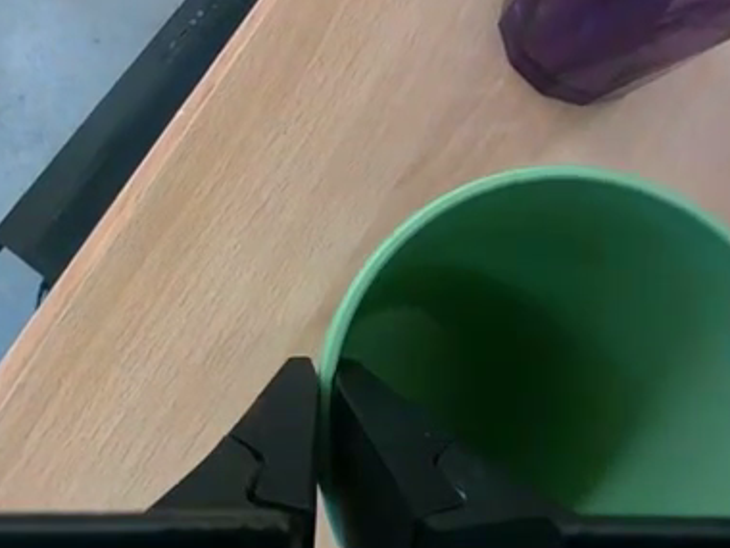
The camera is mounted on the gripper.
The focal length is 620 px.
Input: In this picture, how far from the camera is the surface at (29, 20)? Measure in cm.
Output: 117.5 cm
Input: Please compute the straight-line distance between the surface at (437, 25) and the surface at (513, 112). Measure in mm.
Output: 44 mm
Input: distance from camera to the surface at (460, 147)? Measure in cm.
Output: 23.9 cm
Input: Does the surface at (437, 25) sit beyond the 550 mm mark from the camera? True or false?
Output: false
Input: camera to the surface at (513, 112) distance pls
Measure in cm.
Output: 24.4 cm
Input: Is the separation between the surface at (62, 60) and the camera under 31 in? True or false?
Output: false
